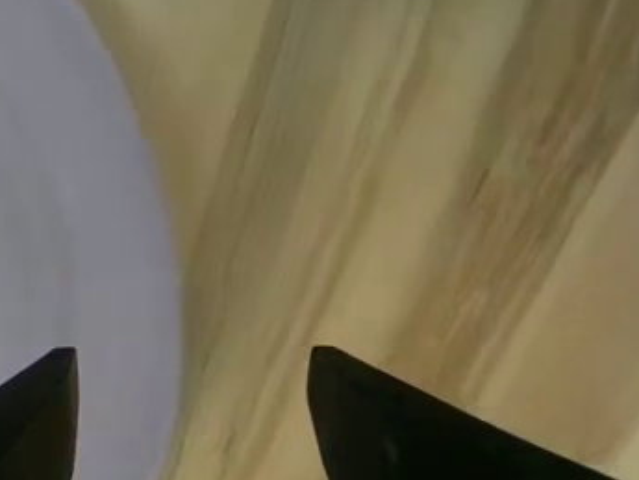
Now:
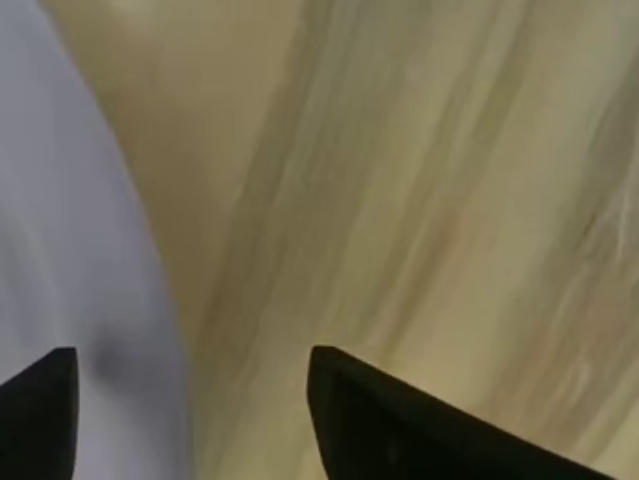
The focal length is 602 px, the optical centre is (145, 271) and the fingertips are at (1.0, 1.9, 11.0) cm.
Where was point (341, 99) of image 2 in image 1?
[295, 85]
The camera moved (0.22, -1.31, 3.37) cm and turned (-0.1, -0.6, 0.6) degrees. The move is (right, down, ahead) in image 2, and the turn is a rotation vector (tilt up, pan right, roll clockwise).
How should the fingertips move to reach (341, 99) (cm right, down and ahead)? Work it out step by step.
Same point in image 1: (295, 85)
Lens distortion: small
With the camera's turn undone = (295, 85) rotated by (0.1, 0.6, -0.6) degrees = (300, 82)
Shift in x = 300 − 341 = -41 px
Pixels from centre = 300 − 145 = 155 px
Depth = (focal length × move right − pixels from centre × move ahead) ÷ shift = (602 × 0.22 − 155 × 3.37) ÷ (-41) = (132.44 − 522.35) ÷ (-41) = -389.91 ÷ (-41) = 9.5 cm
Right of the camera = (x − centre x) × depth ÷ focal length = (341 − 145) × 9.5 ÷ 602 = 3.1 cm
Down from the camera = (y − centre y) × depth ÷ focal length = (99 − 271) × 9.5 ÷ 602 = -2.7 cm
From the fingertips = (right, down, depth) − fingertips = (3.1, -2.7, 9.5) − (1.0, 1.9, 11.0) = (2.1, -4.6, -1.5) cm
Between the fingers? no
